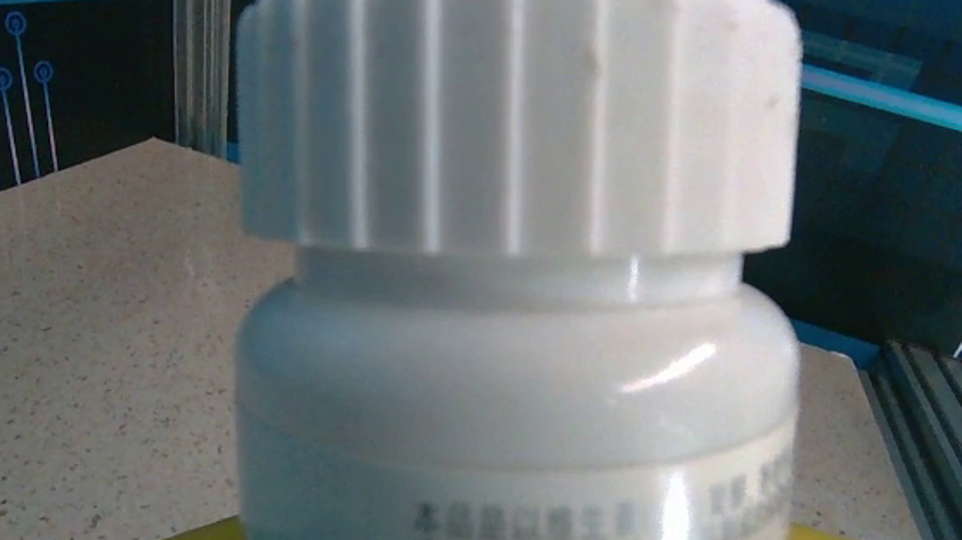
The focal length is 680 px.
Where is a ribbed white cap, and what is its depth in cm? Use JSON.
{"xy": [535, 104], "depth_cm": 4.6}
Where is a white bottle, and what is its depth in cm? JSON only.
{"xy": [519, 385], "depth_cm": 4.6}
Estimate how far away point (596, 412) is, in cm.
4.6
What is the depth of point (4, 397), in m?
0.352
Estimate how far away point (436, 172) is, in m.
0.047
